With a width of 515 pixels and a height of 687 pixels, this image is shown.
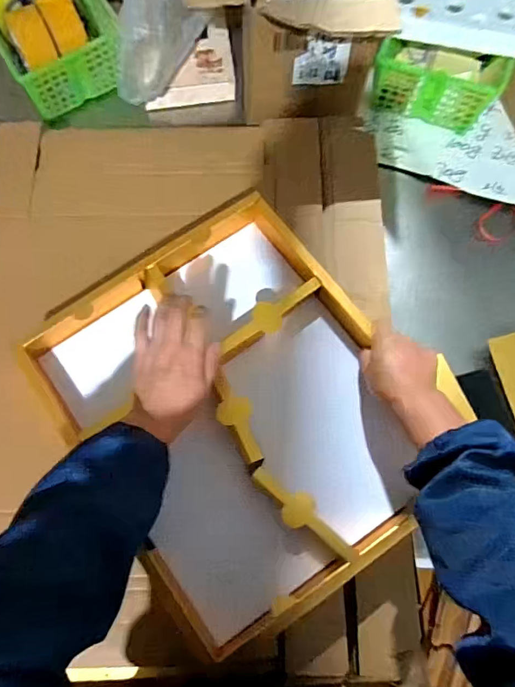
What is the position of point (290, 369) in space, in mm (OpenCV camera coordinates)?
(41, 44, 580)

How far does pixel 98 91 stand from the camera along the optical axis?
0.851 m

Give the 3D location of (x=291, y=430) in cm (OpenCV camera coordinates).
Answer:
(4.2, 12.3, 55.9)

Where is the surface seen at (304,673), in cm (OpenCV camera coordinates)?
(5.7, 40.6, 47.1)

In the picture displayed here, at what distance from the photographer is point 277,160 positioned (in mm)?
728

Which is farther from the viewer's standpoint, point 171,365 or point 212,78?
point 212,78

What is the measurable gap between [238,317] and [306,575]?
331 mm

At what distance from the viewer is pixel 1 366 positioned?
1.954 ft

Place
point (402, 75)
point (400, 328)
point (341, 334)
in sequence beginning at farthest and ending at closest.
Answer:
point (402, 75), point (400, 328), point (341, 334)

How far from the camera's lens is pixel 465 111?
33.23 inches

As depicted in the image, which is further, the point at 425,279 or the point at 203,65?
the point at 203,65

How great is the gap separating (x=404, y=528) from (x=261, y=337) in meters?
0.279

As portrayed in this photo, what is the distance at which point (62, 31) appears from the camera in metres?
0.803

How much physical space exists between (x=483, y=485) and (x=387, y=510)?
161 millimetres

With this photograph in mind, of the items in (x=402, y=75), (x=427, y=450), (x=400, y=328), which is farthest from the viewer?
(x=402, y=75)

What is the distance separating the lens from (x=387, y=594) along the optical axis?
49.9 centimetres

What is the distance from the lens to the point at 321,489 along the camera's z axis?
52.1 centimetres

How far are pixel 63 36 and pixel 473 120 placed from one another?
726mm

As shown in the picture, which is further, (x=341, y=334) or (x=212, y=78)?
(x=212, y=78)

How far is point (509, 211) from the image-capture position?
2.661 ft

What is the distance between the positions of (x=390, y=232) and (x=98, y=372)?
0.552m

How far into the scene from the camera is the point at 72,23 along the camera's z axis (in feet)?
2.638

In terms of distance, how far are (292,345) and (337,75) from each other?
1.457 feet
